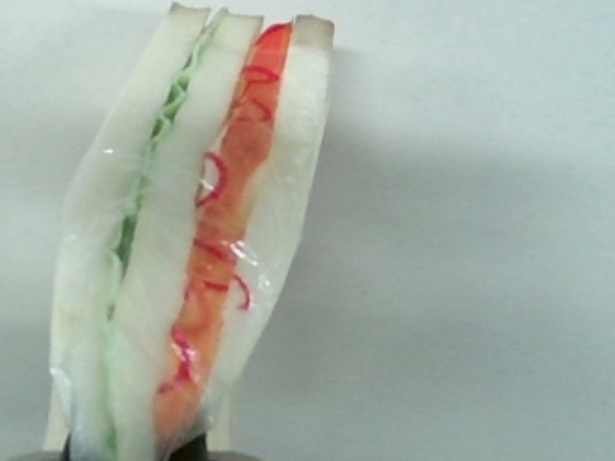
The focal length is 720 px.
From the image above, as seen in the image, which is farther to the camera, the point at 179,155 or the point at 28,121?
the point at 28,121

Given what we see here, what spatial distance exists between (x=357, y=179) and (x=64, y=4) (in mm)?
113

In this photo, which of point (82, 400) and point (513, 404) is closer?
point (82, 400)

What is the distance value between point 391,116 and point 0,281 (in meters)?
0.147

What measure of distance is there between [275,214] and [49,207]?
4.99 inches

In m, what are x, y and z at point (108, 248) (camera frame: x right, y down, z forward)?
(-0.037, 0.003, 0.132)

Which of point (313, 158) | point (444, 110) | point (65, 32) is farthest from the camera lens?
point (444, 110)

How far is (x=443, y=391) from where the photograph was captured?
282 millimetres

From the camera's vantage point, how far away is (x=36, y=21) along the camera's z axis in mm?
218

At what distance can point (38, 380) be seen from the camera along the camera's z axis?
0.845ft

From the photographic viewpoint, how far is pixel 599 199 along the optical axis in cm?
26.6

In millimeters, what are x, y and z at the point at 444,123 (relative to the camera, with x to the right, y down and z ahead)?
(45, -36, 249)

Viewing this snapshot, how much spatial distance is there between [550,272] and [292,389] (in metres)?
0.102

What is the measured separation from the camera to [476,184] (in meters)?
0.257

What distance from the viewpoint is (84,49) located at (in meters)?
0.223

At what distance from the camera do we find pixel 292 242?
5.56 inches

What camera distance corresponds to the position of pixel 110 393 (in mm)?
124

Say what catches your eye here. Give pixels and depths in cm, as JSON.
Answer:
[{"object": "tray", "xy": [534, 105], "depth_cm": 25.1}, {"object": "sandwich", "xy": [194, 237], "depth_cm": 13.5}]
